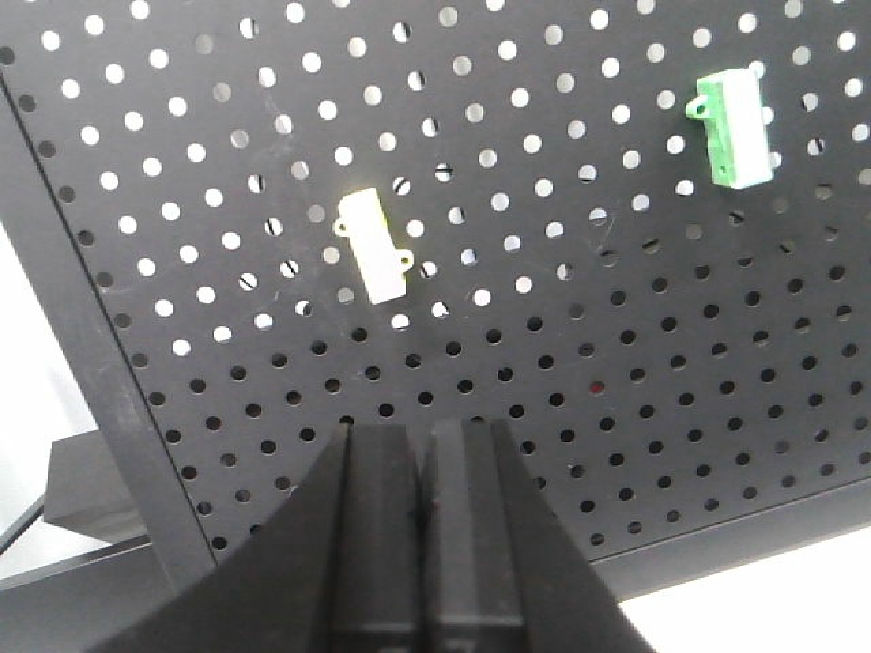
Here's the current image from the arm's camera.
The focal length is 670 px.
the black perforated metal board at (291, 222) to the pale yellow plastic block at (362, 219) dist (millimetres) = 29
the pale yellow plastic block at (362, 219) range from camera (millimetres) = 219
